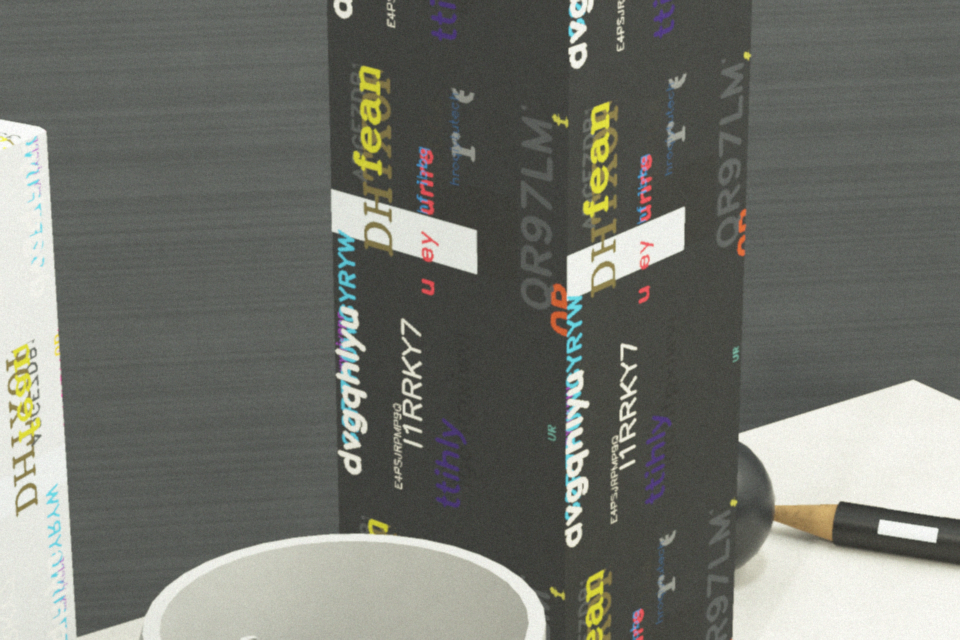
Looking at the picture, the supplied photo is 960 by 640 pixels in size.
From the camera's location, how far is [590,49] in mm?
637

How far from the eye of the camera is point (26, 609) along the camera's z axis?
0.531 meters

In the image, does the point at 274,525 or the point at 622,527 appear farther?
the point at 274,525

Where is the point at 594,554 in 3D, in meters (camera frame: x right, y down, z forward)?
(0.026, 0.054, 0.683)

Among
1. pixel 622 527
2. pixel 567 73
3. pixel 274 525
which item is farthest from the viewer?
pixel 274 525

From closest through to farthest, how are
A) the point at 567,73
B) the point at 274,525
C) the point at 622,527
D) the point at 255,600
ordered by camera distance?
the point at 255,600 < the point at 567,73 < the point at 622,527 < the point at 274,525

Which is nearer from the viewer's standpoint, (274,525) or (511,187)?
(511,187)

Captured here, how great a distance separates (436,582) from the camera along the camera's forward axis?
0.570 m

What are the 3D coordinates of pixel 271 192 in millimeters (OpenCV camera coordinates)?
(-74, -45, 1056)

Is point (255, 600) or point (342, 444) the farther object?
point (342, 444)

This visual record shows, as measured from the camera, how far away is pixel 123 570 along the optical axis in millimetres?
1103

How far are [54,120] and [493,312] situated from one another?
1.328 feet

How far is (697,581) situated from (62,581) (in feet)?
0.731

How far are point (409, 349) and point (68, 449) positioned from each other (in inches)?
16.45

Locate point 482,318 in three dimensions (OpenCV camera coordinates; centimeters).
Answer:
(0.1, 0.0, 67.0)

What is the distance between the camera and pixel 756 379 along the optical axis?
110.7 cm

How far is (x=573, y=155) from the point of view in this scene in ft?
2.103

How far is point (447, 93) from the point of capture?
658 millimetres

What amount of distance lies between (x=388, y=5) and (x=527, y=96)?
0.139ft

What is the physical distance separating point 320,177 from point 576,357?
0.409m

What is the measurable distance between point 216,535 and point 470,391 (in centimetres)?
43.8

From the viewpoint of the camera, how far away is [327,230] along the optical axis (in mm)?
1064

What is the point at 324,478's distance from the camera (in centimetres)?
109.9
